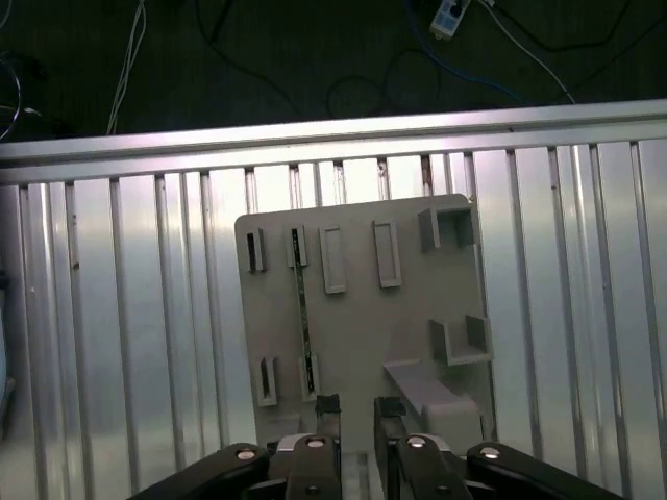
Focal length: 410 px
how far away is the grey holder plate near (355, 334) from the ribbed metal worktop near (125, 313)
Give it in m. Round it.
0.20
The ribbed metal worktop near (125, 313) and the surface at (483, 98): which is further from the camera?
surface at (483, 98)
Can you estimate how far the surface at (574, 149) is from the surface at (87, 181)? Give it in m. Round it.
0.44
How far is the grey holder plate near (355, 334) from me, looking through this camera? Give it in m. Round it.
0.36
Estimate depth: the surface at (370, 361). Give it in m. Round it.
0.36
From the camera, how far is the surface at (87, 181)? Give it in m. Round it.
0.36
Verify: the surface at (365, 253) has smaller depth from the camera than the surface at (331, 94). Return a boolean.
True
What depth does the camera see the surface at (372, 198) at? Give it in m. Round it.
0.37
